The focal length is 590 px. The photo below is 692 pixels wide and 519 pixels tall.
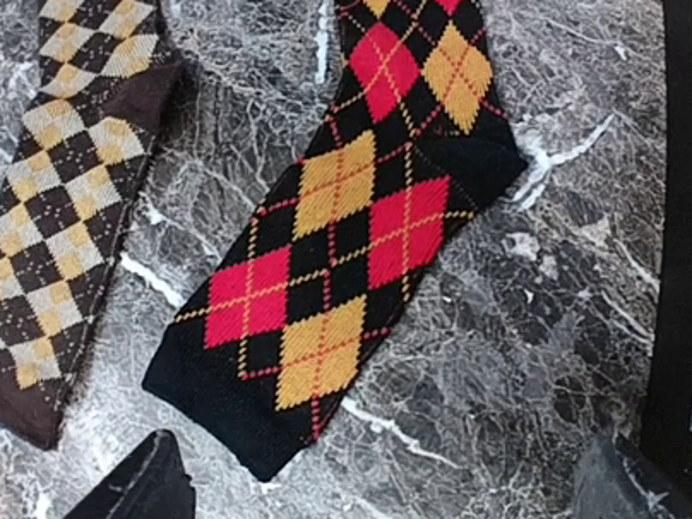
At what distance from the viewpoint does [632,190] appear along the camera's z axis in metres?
0.25

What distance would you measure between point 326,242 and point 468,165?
7.2 centimetres

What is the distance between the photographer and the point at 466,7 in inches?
10.97

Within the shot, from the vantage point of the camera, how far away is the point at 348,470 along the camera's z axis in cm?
23.2

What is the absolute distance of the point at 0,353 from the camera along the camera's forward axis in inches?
9.87

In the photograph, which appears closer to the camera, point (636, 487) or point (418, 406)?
point (636, 487)

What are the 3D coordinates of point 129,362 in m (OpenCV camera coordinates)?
(-0.098, 0.047, 0.251)

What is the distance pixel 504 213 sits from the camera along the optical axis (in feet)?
0.83

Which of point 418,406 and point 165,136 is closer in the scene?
point 418,406

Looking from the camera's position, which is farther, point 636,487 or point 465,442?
point 465,442

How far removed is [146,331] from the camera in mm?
254

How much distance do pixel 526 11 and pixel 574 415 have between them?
0.665 ft

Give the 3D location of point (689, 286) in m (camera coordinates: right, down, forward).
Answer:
(0.136, 0.013, 0.205)

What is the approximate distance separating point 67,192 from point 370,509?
20.4cm

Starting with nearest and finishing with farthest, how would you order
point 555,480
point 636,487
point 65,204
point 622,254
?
point 636,487 < point 555,480 < point 622,254 < point 65,204

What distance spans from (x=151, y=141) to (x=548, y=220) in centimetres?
18.9

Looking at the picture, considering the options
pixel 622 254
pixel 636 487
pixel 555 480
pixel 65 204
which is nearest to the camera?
pixel 636 487

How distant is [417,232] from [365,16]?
11.6cm

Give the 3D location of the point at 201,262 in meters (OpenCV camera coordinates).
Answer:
(-0.065, 0.002, 0.260)

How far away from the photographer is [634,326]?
0.24 m

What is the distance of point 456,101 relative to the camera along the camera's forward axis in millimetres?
265

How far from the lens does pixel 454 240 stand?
9.93 inches

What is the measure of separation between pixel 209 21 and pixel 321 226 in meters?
0.13
